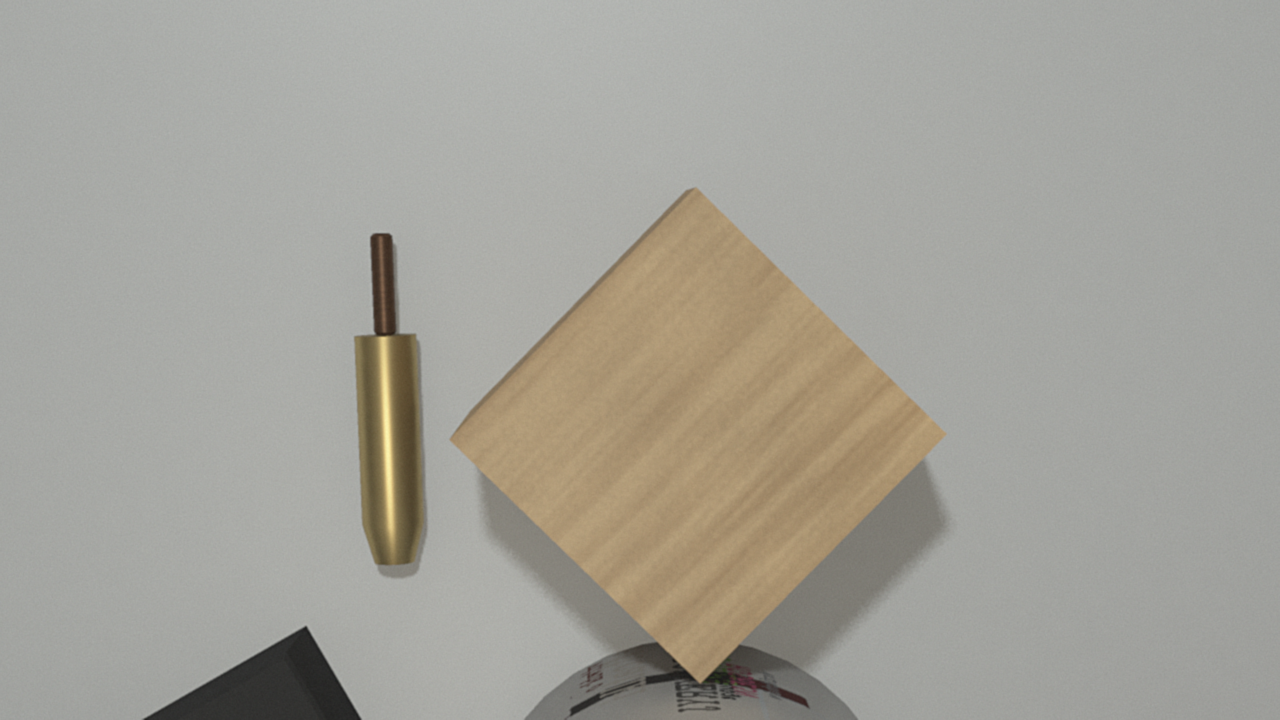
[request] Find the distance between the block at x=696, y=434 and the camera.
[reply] Estimated at 36.8 centimetres.
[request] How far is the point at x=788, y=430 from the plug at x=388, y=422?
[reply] Somewhere around 8.0 centimetres.
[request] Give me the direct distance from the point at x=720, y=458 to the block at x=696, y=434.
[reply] About 0.5 centimetres.
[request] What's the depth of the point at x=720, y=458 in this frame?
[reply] 36.8 centimetres or so.
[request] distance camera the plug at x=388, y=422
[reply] About 41.1 centimetres from the camera.
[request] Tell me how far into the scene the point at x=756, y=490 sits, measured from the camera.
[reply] It's 36.8 centimetres away.
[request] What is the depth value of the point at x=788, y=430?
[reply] Close to 36.8 centimetres.
